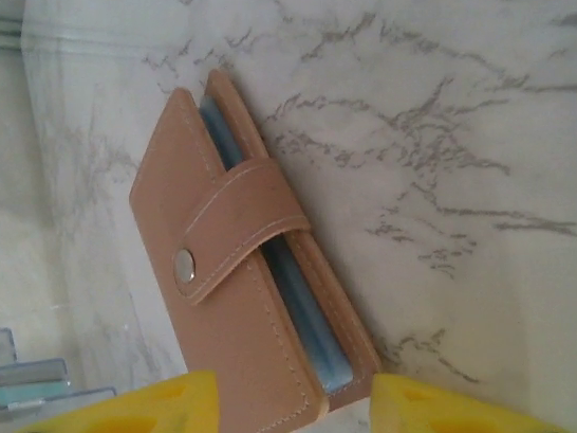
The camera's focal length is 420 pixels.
d(the surface at column 252, row 259, the surface at column 388, row 83) = 5.1 cm
the surface at column 388, row 83-the surface at column 6, row 85 closer to camera = the surface at column 388, row 83
the surface at column 304, row 216 distance from the surface at column 433, row 337 = 4.1 cm
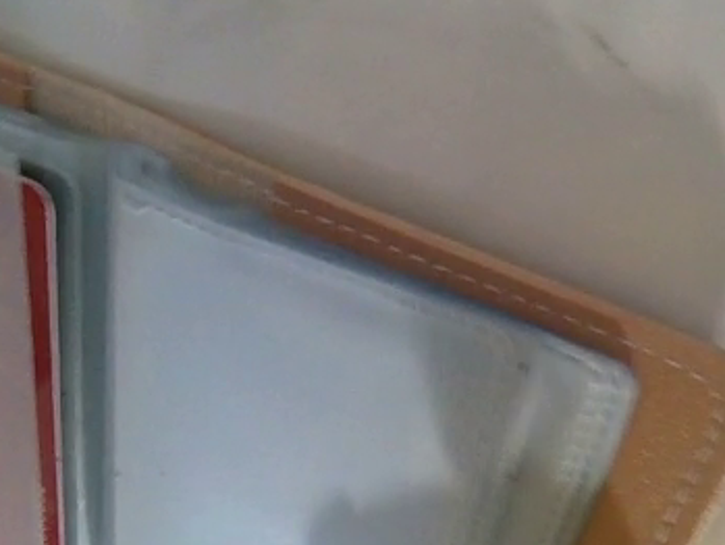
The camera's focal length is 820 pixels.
d(the surface at column 377, row 219, the surface at column 121, row 412) = 5.0 cm
the surface at column 705, row 217-the surface at column 121, row 412 closer to camera = the surface at column 705, row 217
the surface at column 705, row 217 distance from the surface at column 217, row 429 = 6.5 cm
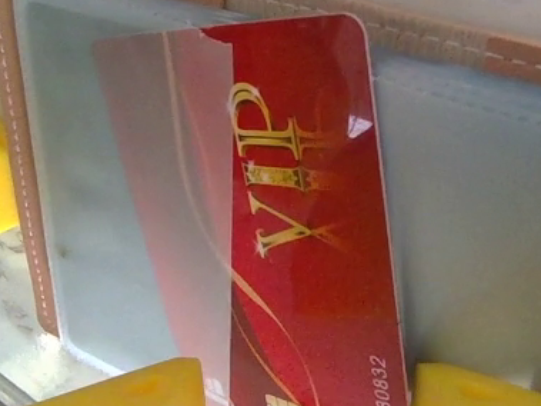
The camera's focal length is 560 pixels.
d(the surface at column 534, row 266, the surface at column 483, row 239) = 0.8 cm
the surface at column 483, row 239-the surface at column 172, row 172 closer to camera = the surface at column 483, row 239
the surface at column 251, row 272 distance from the surface at column 330, row 22 = 4.7 cm
